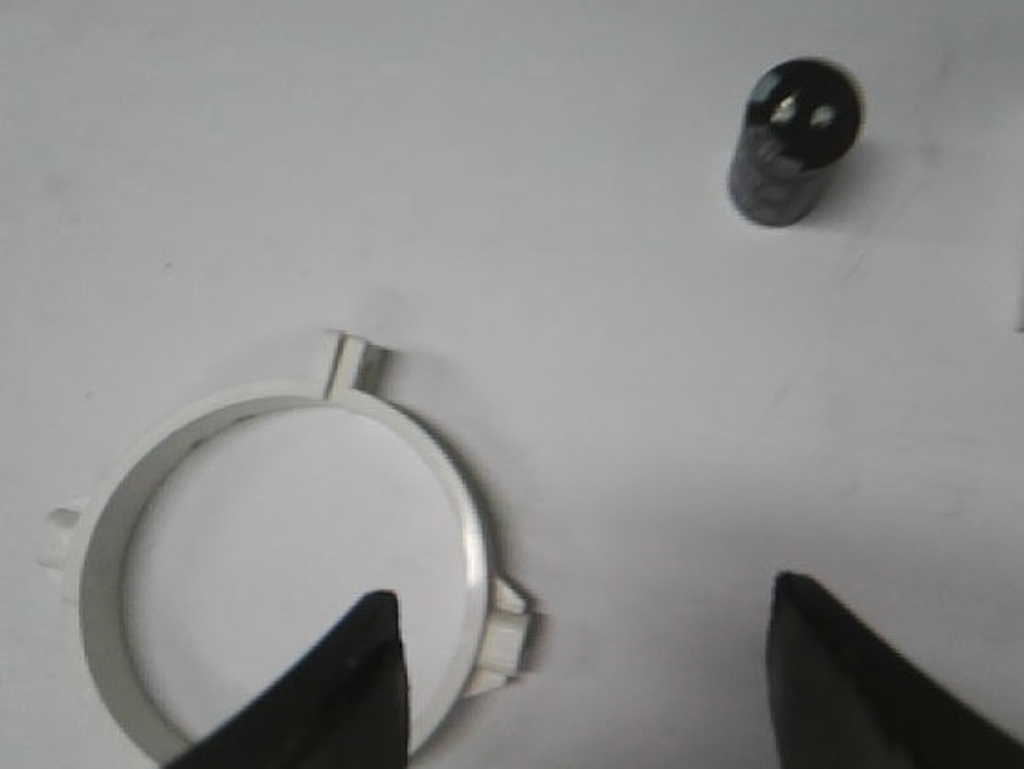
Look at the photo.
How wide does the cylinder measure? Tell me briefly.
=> Best guess: 2.6 centimeters.
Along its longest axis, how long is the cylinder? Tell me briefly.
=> That's around 5.2 centimeters.
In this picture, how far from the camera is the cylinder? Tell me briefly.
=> Somewhere near 23.5 centimeters.
